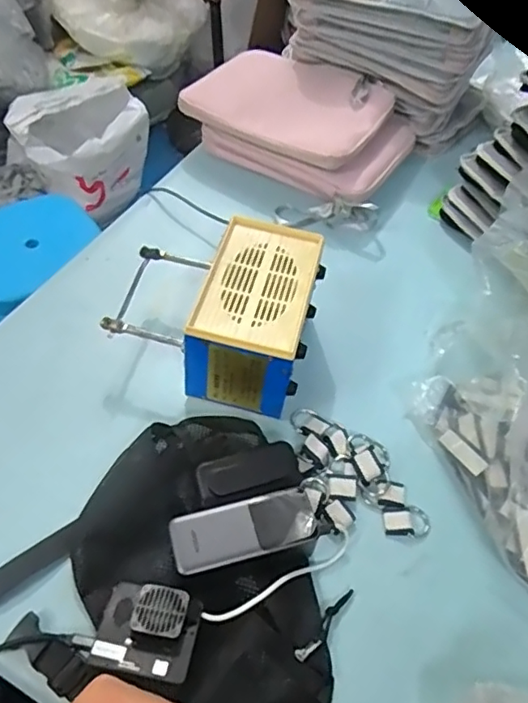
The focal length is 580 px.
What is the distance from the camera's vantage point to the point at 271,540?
506 mm

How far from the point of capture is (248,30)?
243.9 cm

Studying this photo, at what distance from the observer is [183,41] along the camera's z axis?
205.9 cm

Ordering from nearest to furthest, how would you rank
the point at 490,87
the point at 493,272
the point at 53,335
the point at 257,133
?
the point at 53,335, the point at 493,272, the point at 257,133, the point at 490,87

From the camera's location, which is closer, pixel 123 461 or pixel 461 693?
pixel 461 693

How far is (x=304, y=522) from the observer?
1.713 ft

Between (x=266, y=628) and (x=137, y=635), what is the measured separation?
0.107 meters

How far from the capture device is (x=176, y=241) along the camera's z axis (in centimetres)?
84.2

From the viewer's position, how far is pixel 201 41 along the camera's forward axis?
210.7 centimetres

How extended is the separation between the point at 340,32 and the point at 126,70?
4.340 feet

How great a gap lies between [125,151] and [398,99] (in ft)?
3.214

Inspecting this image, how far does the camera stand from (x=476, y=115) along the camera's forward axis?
104.7 cm

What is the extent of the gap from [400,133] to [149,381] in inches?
23.48

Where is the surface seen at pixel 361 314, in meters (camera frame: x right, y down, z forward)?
(0.126, -0.048, 0.748)

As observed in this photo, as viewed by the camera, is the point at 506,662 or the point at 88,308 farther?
the point at 88,308

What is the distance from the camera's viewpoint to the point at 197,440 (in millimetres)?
601

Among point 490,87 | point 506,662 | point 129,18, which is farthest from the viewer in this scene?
point 129,18

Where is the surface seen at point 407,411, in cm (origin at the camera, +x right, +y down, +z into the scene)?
(16.6, 7.0, 66.5)

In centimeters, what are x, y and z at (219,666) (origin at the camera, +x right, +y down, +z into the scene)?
(-3.6, 25.7, 46.9)

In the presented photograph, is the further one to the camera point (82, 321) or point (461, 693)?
point (82, 321)

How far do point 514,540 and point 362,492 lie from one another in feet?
0.491

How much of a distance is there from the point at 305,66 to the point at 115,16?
1318mm

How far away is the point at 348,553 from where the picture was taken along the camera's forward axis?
0.561 meters
